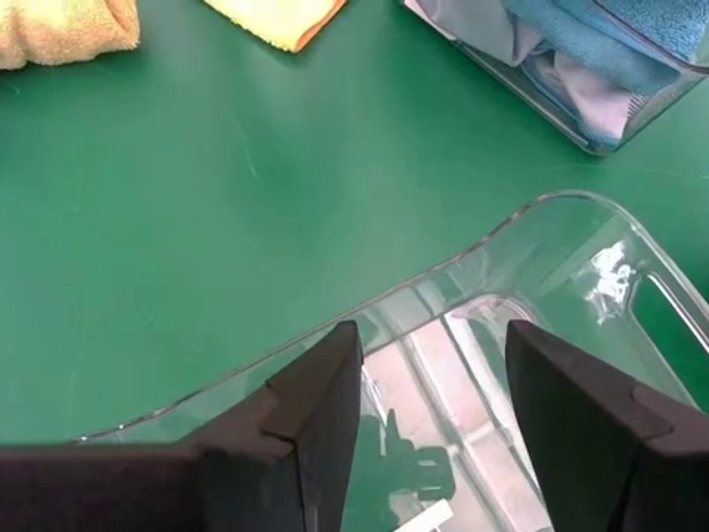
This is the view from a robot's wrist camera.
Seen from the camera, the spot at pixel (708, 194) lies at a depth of 12 in.
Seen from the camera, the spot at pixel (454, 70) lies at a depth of 13 in.
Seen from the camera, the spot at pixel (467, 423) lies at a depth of 10 in.
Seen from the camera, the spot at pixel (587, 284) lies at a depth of 11 in.
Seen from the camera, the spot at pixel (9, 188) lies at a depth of 12 in.
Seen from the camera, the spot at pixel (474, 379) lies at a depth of 10 in.
